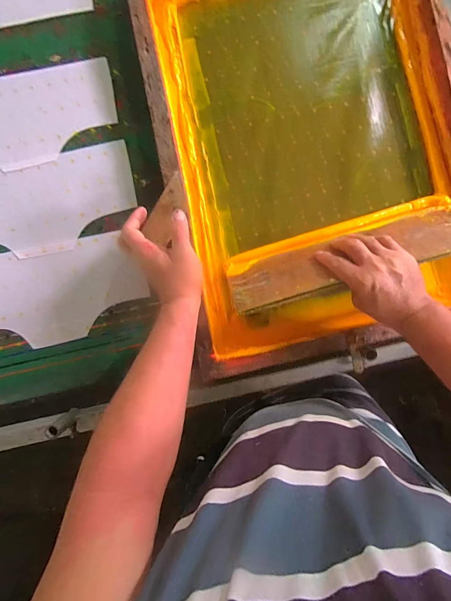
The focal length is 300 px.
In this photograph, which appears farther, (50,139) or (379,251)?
(50,139)

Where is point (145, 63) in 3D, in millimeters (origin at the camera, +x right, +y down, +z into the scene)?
(-126, -390, 473)

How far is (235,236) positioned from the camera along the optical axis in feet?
1.70

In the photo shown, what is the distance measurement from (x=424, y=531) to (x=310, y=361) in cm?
28.4

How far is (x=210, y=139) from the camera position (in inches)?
20.20

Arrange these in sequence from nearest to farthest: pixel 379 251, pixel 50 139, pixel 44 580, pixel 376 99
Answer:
pixel 44 580, pixel 379 251, pixel 376 99, pixel 50 139

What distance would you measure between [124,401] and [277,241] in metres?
0.33

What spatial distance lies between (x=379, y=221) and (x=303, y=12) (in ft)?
1.35

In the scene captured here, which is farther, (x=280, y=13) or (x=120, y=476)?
(x=280, y=13)

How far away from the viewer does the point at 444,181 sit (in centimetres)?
47.5

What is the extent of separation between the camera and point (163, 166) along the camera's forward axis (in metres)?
0.47

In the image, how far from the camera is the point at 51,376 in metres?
0.57

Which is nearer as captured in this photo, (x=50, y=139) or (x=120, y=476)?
(x=120, y=476)

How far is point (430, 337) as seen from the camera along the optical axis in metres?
0.36

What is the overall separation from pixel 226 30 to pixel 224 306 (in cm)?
49.4

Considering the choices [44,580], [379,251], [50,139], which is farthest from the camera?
[50,139]

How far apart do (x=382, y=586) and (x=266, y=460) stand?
0.504 ft

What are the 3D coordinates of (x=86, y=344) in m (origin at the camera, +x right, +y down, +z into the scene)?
(-0.231, 0.069, 0.554)

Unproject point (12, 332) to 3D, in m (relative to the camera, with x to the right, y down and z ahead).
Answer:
(-0.353, 0.046, 0.557)

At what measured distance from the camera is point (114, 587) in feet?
0.88

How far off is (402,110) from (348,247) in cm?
29.9

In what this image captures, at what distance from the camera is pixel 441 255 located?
41.1 cm

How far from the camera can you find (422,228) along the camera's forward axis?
1.456ft
